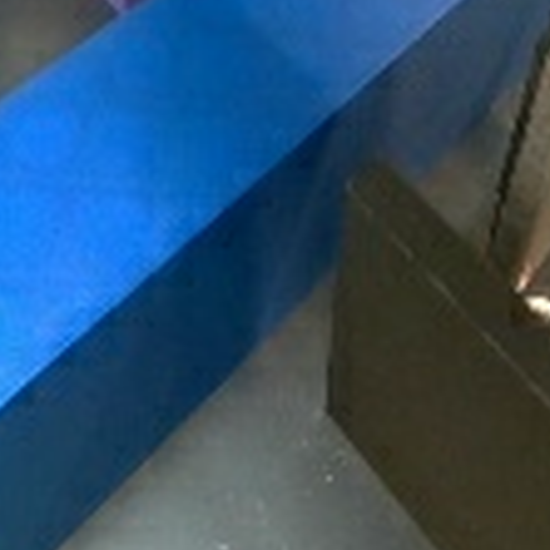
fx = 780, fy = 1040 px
Operator: I want to know how far the spot at (111, 245) is from the camera.
Robot: 0.113 m.
Operator: Depth difference? the spot at (418, 180) vs. the spot at (443, 483).
Robot: 0.047 m.
Operator: Give the depth of the spot at (364, 408) relative to the camera.
Robot: 0.130 m.
Operator: What's the camera's distance to the spot at (265, 324)?
Robot: 0.145 m.
Operator: How long would a straight line from the spot at (364, 408) to the spot at (314, 527) be?
Robot: 0.018 m.
Operator: What depth does the camera see the spot at (309, 116) at?
Robot: 0.125 m.
